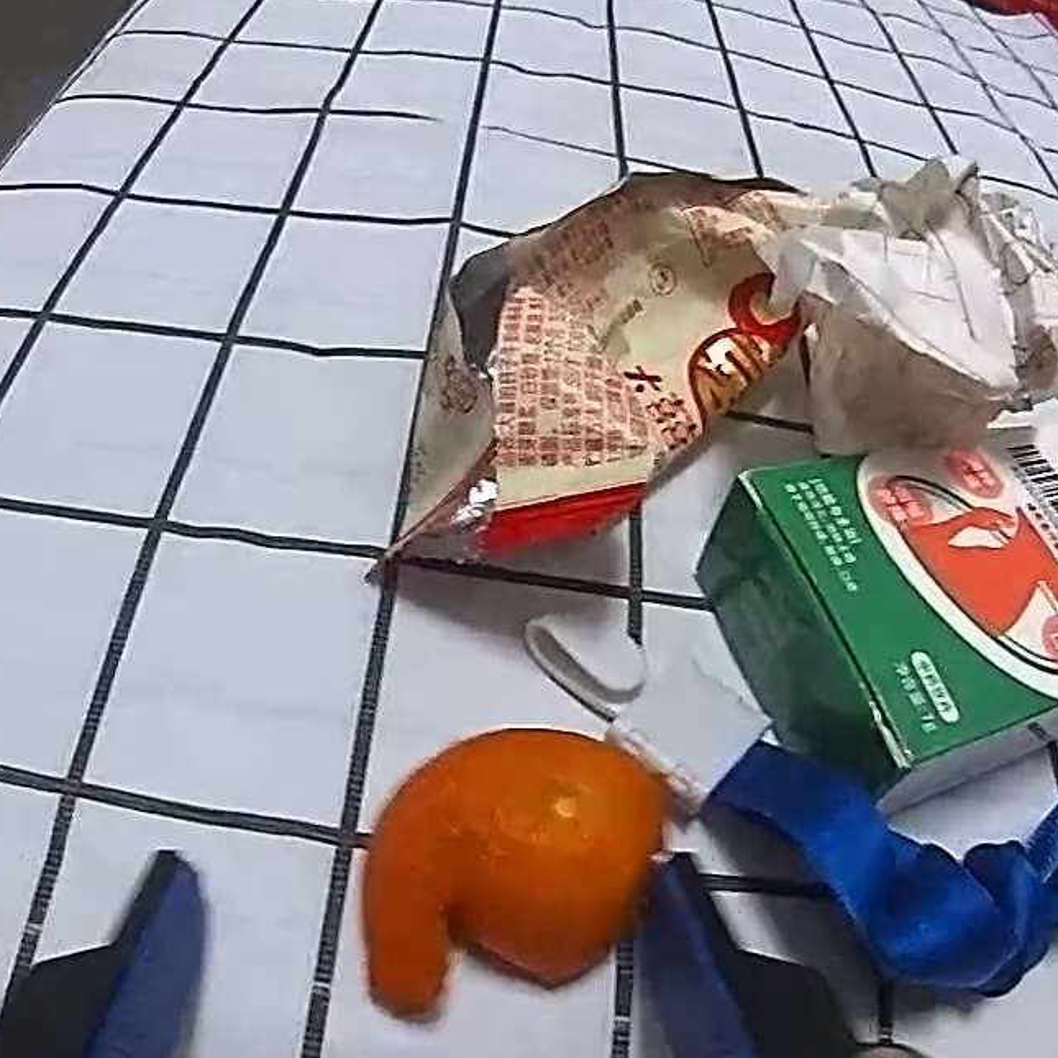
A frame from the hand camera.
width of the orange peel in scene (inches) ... 1.5
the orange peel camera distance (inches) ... 4.4
